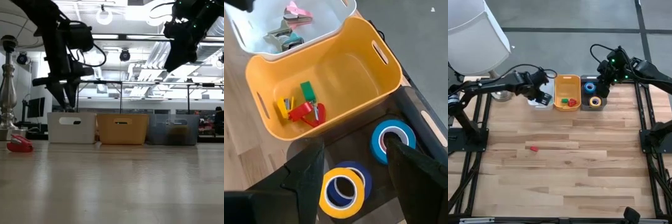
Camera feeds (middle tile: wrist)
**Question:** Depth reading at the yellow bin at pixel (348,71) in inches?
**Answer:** 14.5 inches

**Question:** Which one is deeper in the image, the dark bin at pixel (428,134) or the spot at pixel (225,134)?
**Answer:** the spot at pixel (225,134)

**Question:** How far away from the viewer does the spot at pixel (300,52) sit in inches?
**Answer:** 13.0 inches

